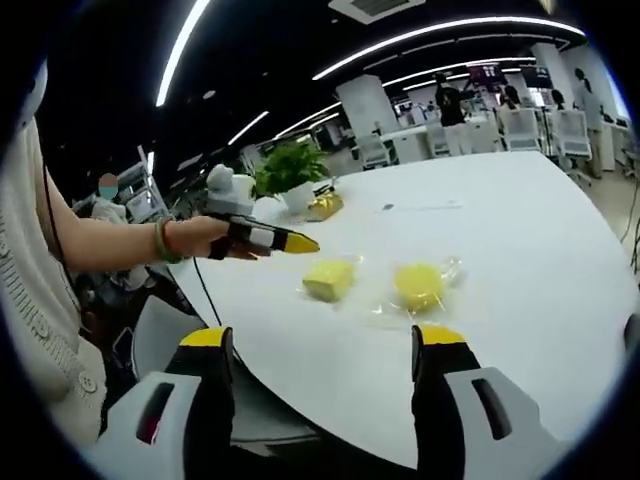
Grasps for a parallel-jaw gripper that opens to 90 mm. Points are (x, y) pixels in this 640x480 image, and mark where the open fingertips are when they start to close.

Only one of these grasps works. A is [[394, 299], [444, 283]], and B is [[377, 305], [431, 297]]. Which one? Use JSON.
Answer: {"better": "A", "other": "finger_hits_object"}

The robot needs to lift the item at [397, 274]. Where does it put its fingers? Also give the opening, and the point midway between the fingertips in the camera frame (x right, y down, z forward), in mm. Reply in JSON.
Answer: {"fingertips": [[392, 296], [445, 285]], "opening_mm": 90, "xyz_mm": [157, 87, 305]}

